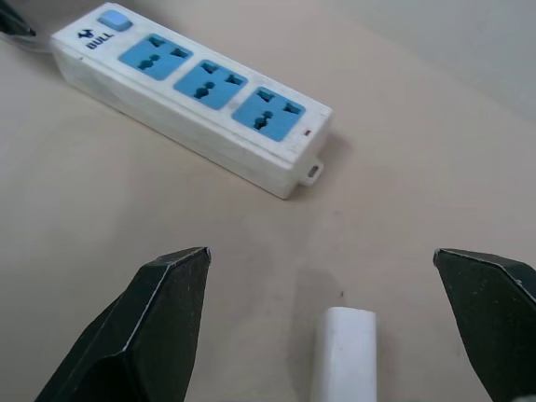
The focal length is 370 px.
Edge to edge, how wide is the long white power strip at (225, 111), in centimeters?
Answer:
6.2 centimeters.
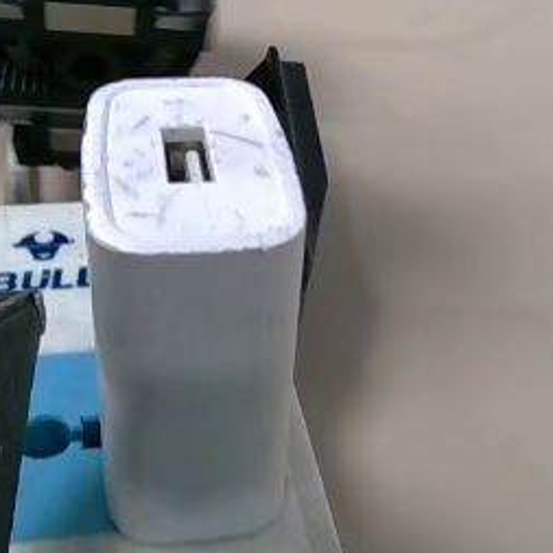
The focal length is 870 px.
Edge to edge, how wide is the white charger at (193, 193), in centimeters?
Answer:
2.3 centimeters.
